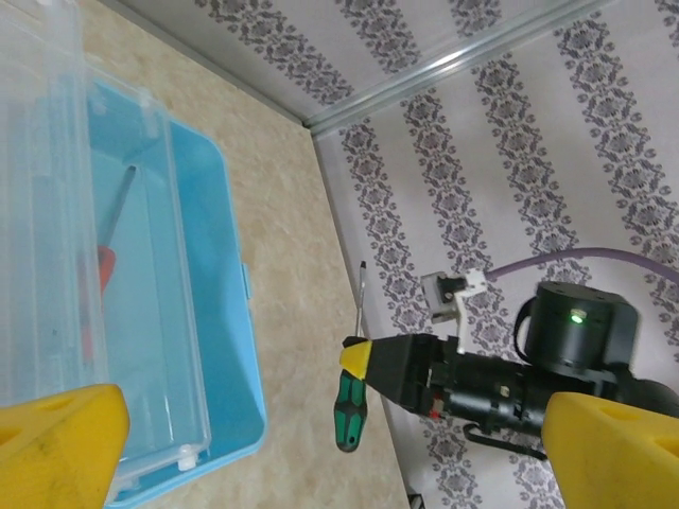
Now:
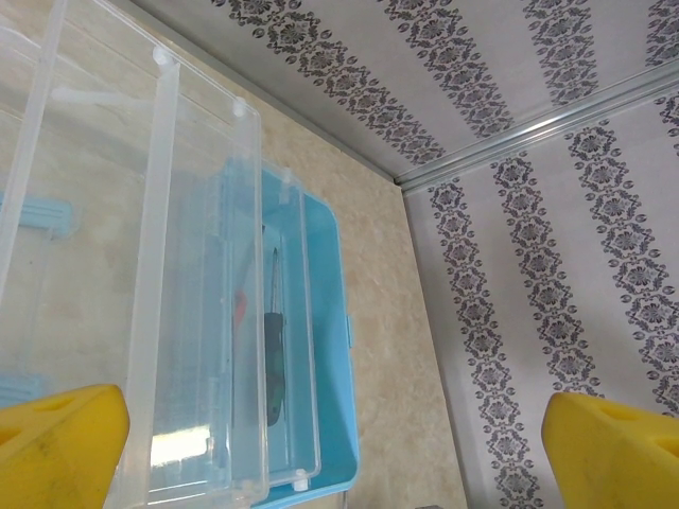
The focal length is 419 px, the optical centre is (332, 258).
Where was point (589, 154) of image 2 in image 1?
[494, 88]
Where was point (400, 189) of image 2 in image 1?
[309, 132]
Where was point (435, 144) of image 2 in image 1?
[342, 81]
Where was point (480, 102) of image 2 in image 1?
[385, 32]
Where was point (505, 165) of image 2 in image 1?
[415, 103]
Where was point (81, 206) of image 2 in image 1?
out of view
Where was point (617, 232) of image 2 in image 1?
[521, 167]
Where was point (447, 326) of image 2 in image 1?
[365, 272]
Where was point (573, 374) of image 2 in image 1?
[485, 308]
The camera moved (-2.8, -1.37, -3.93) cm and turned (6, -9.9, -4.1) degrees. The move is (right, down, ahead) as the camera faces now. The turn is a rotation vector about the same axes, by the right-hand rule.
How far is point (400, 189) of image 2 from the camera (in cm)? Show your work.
Same point in image 1: (309, 132)
Lens distortion: small
Without the rotation = (309, 132) rotated by (-6, 9.9, 4.1) degrees = (389, 179)
Disparity in x = 389 - 400 = -11 px
Pixels from centre = 389 - 332 = 57 px
Depth = (focal length · move right - pixels from centre · move ahead) / disparity = (419 · (-2.8) - 57 · (-3.93)) / (-11) = (-1173.2 - (-224.01)) / (-11) = -949.19 / (-11) = 86.3 cm
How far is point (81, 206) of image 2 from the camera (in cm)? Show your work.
Same point in image 1: out of view, so can't triangulate
Depth by eye ≈ 29.6 cm
